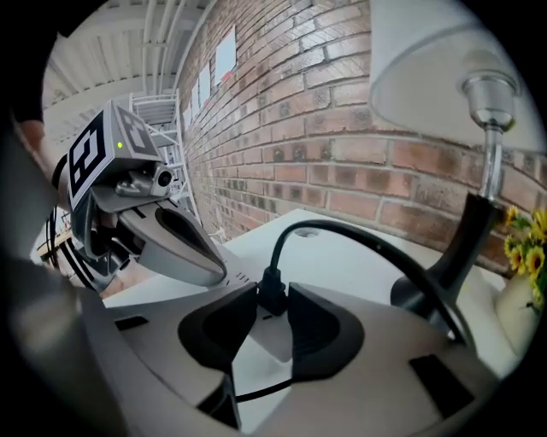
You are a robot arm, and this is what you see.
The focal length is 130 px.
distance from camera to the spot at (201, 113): 699 mm
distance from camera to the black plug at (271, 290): 108 mm
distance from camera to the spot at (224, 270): 116 mm
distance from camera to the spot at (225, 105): 481 mm
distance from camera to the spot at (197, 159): 989 mm
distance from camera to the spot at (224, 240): 1059 mm
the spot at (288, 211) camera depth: 421 mm
